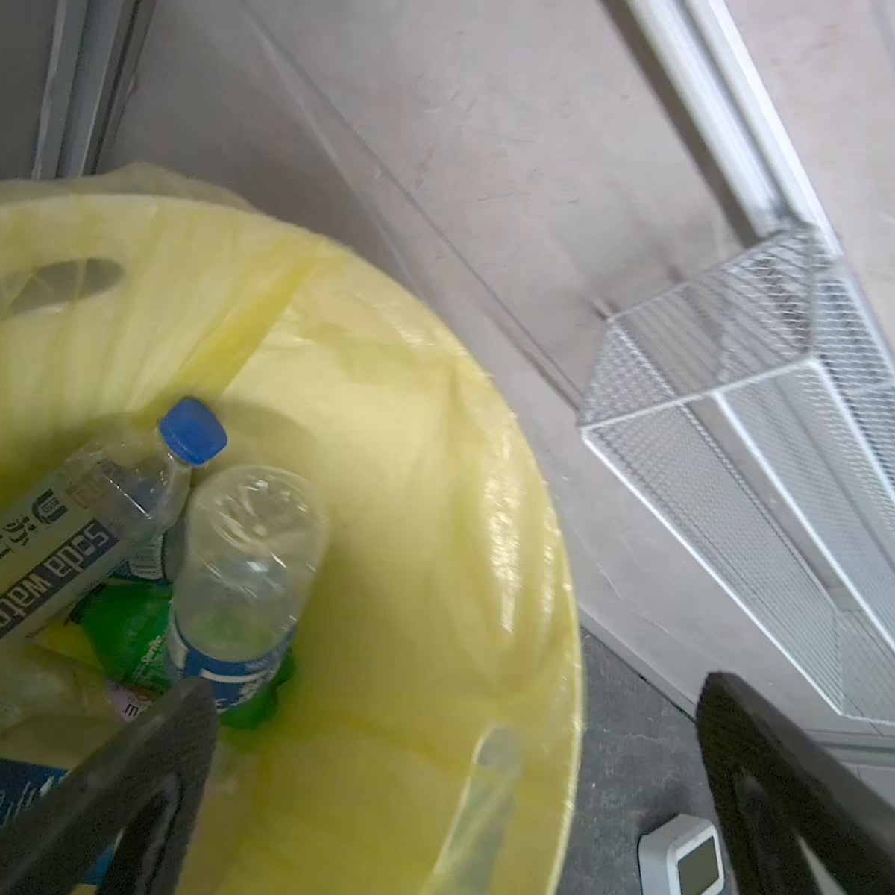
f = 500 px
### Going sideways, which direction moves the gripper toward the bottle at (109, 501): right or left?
left

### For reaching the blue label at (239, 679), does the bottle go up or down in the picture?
down

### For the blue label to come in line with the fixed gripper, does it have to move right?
yes

